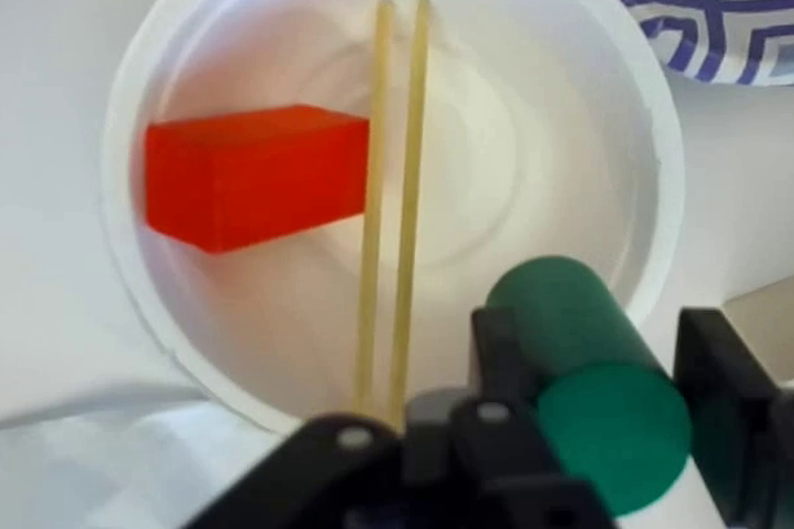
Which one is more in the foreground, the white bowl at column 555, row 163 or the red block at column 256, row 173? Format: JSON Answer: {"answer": "red block"}
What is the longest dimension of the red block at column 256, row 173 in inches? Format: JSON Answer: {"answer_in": 2.5}
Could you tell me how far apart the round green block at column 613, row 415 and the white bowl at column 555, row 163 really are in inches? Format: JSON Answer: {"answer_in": 5.7}
